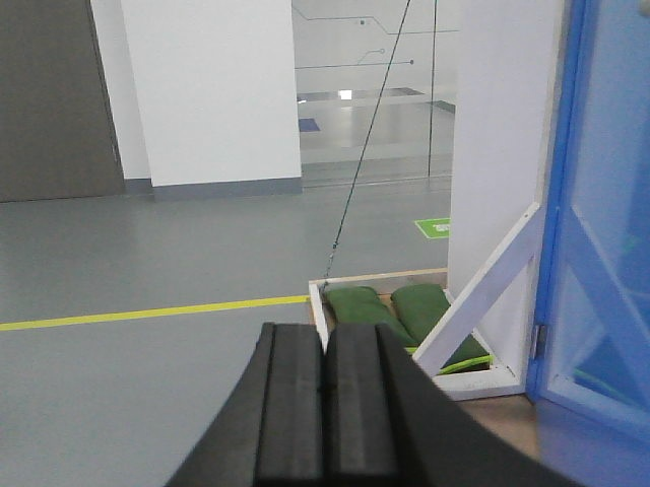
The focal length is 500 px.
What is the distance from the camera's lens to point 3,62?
3253 mm

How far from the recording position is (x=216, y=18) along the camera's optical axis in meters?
3.089

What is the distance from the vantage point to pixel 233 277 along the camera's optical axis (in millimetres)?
2308

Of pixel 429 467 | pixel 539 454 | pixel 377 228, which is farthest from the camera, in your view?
pixel 377 228

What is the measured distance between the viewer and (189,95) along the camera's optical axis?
10.577 ft

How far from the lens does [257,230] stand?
283.8 centimetres

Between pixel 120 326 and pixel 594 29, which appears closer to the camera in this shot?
pixel 594 29

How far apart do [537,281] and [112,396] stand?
4.247ft

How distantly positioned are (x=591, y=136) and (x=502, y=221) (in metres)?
0.432

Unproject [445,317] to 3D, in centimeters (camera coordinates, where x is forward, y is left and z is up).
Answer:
(134.1, -32.2, -24.3)

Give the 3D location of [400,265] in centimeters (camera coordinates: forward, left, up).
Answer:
(235.1, -35.7, -18.4)

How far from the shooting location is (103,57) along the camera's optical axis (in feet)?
10.893

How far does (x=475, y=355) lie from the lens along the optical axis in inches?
60.66

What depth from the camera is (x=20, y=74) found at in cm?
329.4

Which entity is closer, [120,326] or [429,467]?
[429,467]

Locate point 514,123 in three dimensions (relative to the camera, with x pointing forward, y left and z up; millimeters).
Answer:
(1349, -507, 275)

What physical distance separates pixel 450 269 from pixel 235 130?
1933 mm

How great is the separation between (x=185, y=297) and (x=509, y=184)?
4.593ft

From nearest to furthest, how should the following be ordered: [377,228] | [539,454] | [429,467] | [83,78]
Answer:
[429,467] → [539,454] → [377,228] → [83,78]

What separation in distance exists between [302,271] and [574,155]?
1.412 meters

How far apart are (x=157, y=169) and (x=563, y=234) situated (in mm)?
2777

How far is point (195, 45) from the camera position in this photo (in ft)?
10.266

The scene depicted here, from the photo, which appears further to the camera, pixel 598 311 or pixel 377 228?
pixel 377 228
